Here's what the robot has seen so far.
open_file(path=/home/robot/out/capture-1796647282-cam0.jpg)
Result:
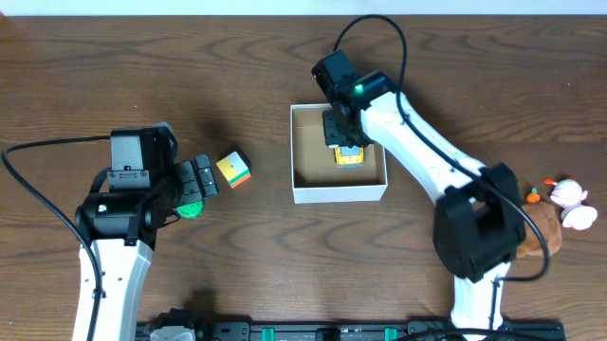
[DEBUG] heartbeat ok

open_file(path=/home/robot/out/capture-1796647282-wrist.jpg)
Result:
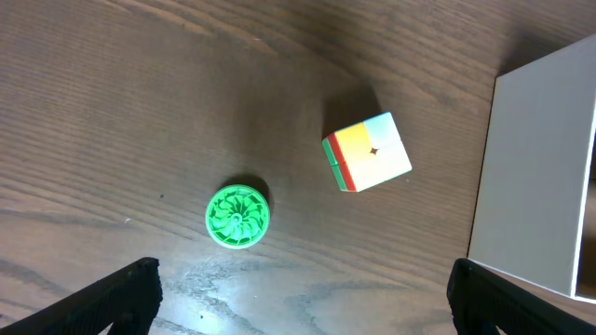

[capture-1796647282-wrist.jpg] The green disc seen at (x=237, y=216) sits 15.3 centimetres from the gripper's fingertips.
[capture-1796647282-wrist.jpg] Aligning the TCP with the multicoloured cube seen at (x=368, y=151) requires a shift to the right.
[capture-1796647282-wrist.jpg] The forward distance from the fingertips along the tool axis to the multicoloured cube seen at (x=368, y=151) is 14.4 centimetres.
